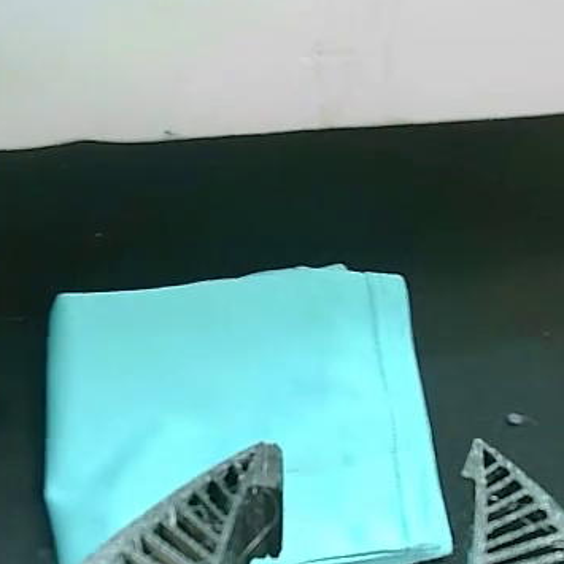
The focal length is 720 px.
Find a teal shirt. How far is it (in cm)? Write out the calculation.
Location: (223, 394)
Edges: (46, 454), (426, 411)
Apparent size = √((426 − 46)² + (454 − 411)²) = 382 px
Actual size ≈ 17.7 cm
Distance from the camera = focal length × actual size ÷ apparent size = 720 × 17.7 ÷ 382 = 33.4 cm
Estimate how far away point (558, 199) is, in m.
0.444
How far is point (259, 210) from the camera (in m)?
0.413
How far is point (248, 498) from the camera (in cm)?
12.0
